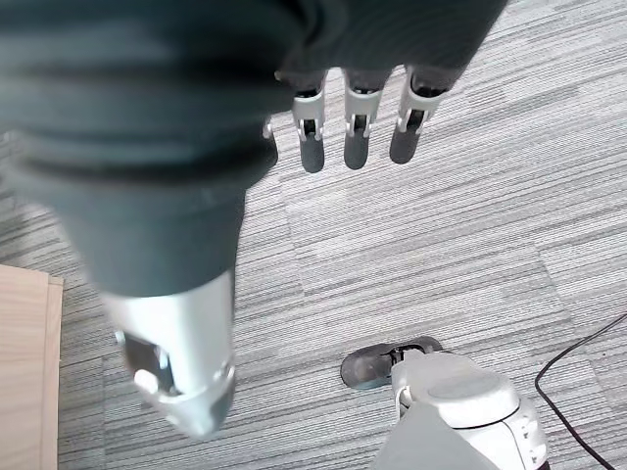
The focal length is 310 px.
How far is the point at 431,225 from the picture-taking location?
0.578m

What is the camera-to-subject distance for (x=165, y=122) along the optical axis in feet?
0.158

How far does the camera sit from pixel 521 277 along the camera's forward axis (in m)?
0.538

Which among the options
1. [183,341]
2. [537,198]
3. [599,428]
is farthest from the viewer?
[537,198]

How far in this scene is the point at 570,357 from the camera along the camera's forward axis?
0.498 m

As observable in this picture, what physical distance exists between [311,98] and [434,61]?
0.070 meters

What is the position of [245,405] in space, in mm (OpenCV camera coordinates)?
(-97, 285, 566)

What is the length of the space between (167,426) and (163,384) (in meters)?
0.627

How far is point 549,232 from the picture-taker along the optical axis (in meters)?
0.551

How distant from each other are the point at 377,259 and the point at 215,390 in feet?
1.696

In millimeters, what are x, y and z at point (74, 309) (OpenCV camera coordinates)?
(-477, 128, 662)

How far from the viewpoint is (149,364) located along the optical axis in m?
0.075

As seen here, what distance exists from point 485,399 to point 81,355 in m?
0.716

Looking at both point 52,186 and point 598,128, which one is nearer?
point 52,186

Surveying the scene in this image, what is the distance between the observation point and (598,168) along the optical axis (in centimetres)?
56.2

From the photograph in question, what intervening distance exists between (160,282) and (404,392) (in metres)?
0.289

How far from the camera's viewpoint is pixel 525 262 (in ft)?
1.782

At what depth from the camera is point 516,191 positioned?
0.575 meters

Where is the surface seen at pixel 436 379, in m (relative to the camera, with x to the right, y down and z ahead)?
(0.128, 0.121, 0.289)

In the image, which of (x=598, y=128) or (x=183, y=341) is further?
(x=598, y=128)

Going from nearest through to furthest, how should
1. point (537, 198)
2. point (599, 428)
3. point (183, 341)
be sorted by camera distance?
point (183, 341) < point (599, 428) < point (537, 198)

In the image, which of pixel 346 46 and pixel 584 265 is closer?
pixel 346 46

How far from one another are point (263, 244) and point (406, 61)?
1.844ft
